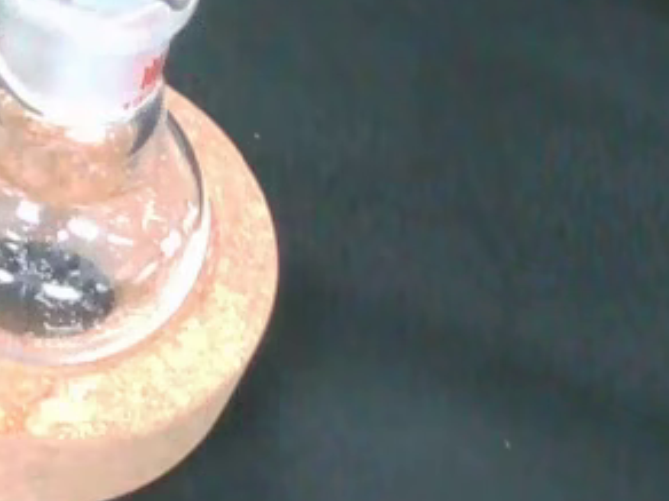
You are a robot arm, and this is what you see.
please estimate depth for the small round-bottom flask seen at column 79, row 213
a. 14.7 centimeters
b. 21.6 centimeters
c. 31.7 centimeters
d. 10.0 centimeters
b

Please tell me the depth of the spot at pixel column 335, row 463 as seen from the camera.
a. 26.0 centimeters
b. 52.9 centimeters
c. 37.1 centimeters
a

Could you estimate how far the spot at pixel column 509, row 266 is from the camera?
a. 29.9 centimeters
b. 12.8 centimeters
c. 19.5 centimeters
a

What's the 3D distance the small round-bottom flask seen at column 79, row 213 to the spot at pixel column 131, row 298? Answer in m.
0.017 meters

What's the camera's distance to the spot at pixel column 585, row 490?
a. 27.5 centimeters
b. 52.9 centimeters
a

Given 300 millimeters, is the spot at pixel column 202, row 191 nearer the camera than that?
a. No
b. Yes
b

